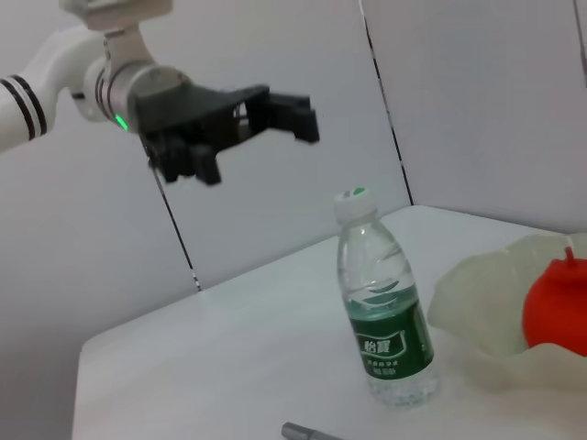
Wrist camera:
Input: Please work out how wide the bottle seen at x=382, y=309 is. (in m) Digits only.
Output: 0.058
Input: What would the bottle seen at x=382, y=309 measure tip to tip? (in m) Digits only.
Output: 0.181
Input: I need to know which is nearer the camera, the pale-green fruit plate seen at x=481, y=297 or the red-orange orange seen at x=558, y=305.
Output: red-orange orange
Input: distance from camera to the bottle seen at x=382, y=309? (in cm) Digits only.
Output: 42.6
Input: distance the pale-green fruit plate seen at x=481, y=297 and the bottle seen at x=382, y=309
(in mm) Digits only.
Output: 144
